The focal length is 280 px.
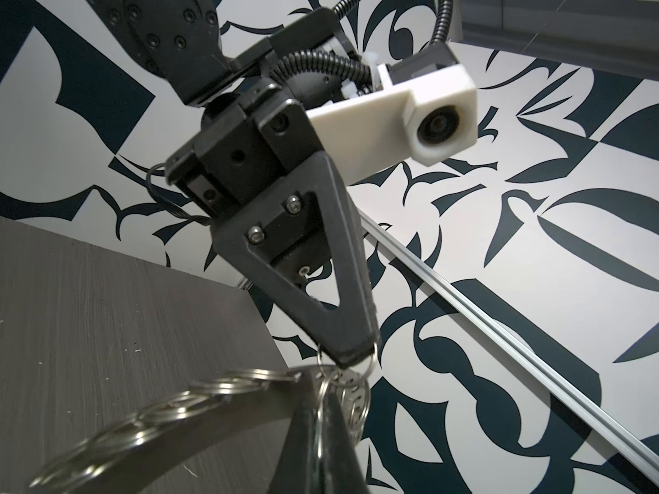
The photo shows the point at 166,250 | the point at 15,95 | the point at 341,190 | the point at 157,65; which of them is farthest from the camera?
the point at 166,250

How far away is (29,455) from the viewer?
0.819ft

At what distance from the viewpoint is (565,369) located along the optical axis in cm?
49.0

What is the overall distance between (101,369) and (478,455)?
629 mm

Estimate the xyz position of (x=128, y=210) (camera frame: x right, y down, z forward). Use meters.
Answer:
(-0.450, -0.075, 0.597)

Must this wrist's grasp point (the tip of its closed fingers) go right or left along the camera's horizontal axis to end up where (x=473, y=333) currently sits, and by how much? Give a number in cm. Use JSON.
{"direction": "right", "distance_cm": 29.8}

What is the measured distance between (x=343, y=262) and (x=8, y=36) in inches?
24.30

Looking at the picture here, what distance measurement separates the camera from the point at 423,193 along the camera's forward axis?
0.723 meters

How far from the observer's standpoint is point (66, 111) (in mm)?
458

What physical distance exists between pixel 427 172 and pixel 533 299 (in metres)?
0.364

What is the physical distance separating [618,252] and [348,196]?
2.060 ft

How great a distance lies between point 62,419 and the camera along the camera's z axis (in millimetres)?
289

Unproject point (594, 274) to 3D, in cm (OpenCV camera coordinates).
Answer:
(47.0, 4.6, 51.3)

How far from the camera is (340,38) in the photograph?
18.5 centimetres

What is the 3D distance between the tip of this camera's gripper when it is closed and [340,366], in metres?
0.016

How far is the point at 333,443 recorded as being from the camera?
0.227ft

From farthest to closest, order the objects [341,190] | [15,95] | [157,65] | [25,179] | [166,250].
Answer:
[166,250] → [25,179] → [15,95] → [157,65] → [341,190]

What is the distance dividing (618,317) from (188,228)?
894 mm

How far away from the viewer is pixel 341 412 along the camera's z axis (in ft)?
0.267

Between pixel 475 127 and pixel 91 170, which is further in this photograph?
pixel 91 170

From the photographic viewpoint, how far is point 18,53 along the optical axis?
394 millimetres

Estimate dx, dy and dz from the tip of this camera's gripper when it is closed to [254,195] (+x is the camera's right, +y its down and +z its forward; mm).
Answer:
(-31, -74, 38)

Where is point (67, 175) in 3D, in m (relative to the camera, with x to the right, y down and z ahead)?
(-0.498, -0.127, 0.503)

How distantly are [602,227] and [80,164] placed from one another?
98.0cm

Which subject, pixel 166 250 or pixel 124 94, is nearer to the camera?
pixel 124 94

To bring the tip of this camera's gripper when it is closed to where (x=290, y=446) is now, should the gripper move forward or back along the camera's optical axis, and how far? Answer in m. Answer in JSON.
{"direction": "back", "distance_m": 0.025}

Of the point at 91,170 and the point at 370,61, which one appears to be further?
the point at 91,170
